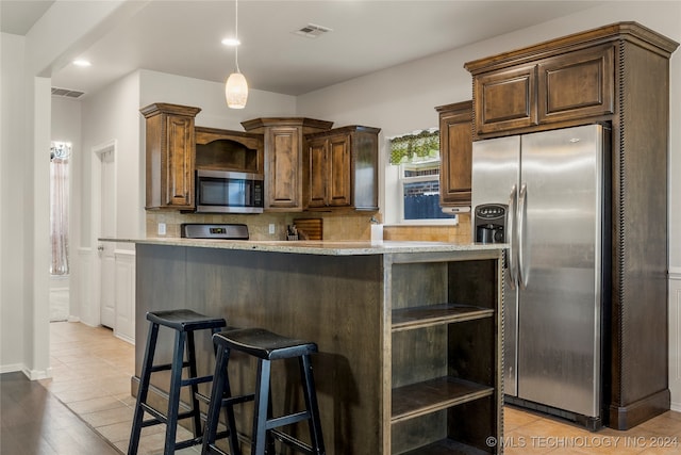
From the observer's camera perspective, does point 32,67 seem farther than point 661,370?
Yes

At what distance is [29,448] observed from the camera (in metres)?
2.96

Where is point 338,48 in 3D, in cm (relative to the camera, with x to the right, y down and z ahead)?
(-1, -157, 495)

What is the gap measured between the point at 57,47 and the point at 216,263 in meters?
2.15

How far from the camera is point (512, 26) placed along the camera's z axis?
4391 mm

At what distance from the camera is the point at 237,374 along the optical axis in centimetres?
291

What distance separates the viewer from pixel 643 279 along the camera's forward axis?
347 cm

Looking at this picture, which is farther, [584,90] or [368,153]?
[368,153]

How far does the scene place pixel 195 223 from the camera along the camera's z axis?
593 centimetres

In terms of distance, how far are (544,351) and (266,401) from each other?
211cm

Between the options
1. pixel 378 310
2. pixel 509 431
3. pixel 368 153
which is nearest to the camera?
pixel 378 310

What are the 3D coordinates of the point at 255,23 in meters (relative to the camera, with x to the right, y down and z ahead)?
(-0.65, -1.57, 4.37)

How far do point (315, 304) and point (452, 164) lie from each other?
2.58 m

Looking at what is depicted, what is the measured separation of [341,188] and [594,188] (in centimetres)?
283

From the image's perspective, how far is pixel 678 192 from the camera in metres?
3.66

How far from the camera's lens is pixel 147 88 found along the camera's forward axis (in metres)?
5.67

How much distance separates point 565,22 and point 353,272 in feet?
9.97

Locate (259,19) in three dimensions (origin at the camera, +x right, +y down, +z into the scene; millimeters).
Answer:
(-617, -1572, 4277)

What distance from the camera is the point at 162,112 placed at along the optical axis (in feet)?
17.4

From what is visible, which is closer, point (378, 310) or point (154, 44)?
point (378, 310)

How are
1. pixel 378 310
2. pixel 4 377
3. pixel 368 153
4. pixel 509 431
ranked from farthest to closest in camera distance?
1. pixel 368 153
2. pixel 4 377
3. pixel 509 431
4. pixel 378 310

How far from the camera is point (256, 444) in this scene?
2064 mm

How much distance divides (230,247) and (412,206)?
338 cm
